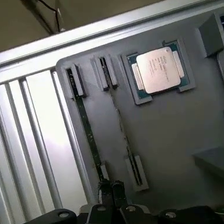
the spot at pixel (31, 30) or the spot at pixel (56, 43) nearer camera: The spot at pixel (56, 43).
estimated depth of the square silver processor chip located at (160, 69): 24 centimetres.
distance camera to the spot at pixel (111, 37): 26 centimetres.
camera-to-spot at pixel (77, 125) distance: 25 centimetres.
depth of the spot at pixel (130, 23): 27 centimetres.
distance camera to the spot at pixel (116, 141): 25 centimetres.
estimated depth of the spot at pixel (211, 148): 25 centimetres.
